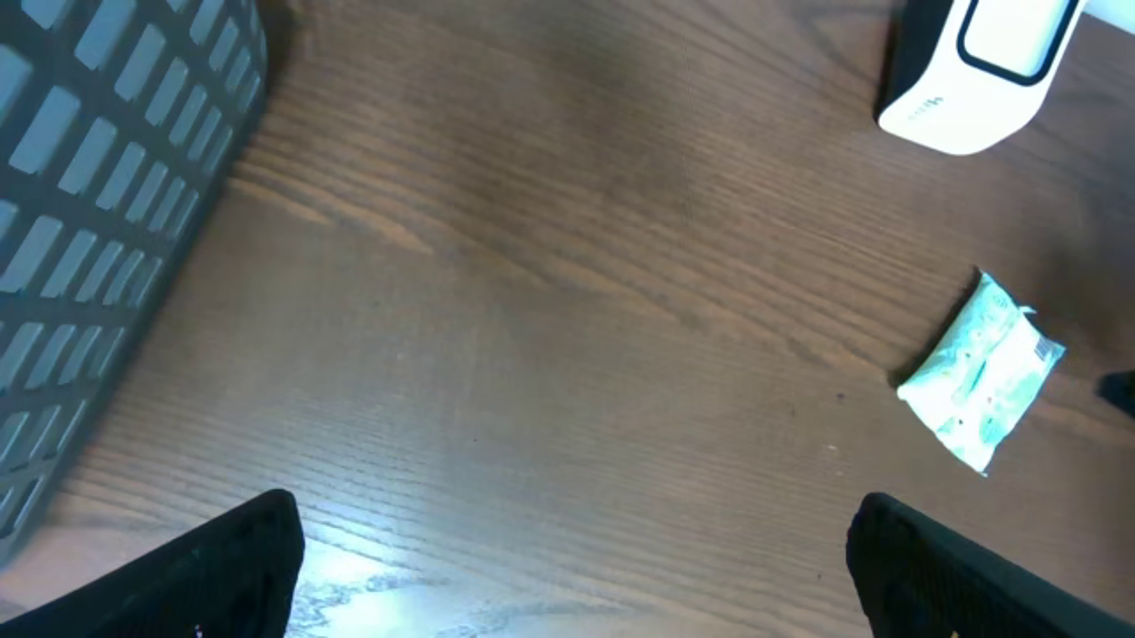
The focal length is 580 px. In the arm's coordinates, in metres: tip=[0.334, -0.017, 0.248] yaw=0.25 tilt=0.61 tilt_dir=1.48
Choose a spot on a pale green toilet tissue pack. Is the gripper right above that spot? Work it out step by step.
Pale green toilet tissue pack: at (970, 390)
Spot straight below the gripper: (469, 424)
Error right in the image ≈ 0.368 m
Error up in the image ≈ 0.024 m
Image right, in the arm's axes = (cos(yaw), sin(yaw)) = (cos(0.25), sin(0.25)) = (0.969, 0.247)
Image up, in the arm's axes = (-sin(yaw), cos(yaw)) = (-0.247, 0.969)
Move = error right × image right + error up × image up = 0.368 × (0.969, 0.247) + 0.024 × (-0.247, 0.969) = (0.351, 0.114) m
New position = tip + move = (0.334, -0.017) + (0.351, 0.114) = (0.685, 0.097) m
Distance to move = √(0.351² + 0.114²) = 0.369 m
Lined up (within 0.02 m)? 0.369 ≥ 0.02, so no
